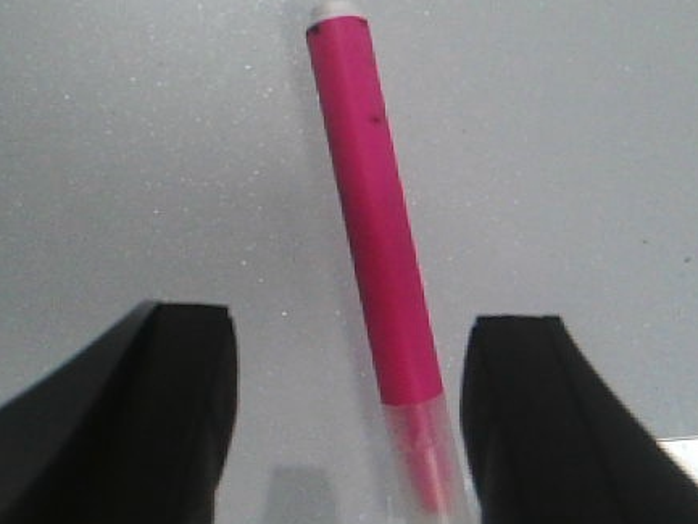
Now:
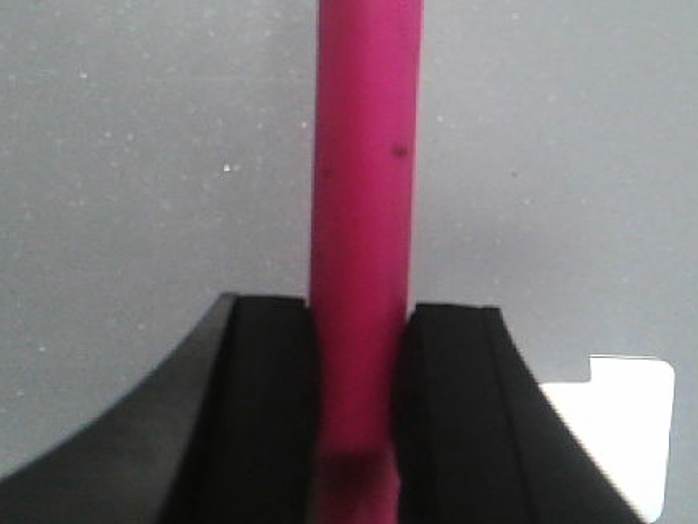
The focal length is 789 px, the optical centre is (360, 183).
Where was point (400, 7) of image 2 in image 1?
[355, 37]
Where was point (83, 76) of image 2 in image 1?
[175, 111]
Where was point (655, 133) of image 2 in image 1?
[535, 100]
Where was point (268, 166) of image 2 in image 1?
[291, 151]
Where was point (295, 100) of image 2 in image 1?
[303, 109]
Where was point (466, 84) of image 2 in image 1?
[409, 85]
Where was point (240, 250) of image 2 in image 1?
[280, 205]
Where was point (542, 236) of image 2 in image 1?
[472, 174]
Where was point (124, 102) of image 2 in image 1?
[201, 123]
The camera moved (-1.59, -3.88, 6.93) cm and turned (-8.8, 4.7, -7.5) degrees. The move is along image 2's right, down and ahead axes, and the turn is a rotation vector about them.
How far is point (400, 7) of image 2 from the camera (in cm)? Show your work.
Match in image 1: (355, 37)
Lens distortion: small
Corrected for the turn = (355, 37) rotated by (8.8, -4.7, 7.5) degrees = (317, -97)
Shift in y = -97 - 7 = -104 px
Pixels from centre = -97 - 183 = -280 px
Depth = (focal length × move down - pixels from centre × move ahead) / shift = (789 × (-3.88) - (-280) × 6.93) / (-104) = (-3061.32 - (-1940.4)) / (-104) = -1120.92 / (-104) = 10.8 cm
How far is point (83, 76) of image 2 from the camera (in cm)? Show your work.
Match in image 1: (175, 111)
Lens distortion: small
Corrected for the turn = (175, 111) rotated by (8.8, -4.7, 7.5) degrees = (119, -46)
Shift in y = -46 - 76 = -122 px
Pixels from centre = -46 - 183 = -229 px
Depth = (focal length × move down - pixels from centre × move ahead) / shift = (789 × (-3.88) - (-229) × 6.93) / (-122) = (-3061.32 - (-1586.97)) / (-122) = -1474.35 / (-122) = 12.1 cm
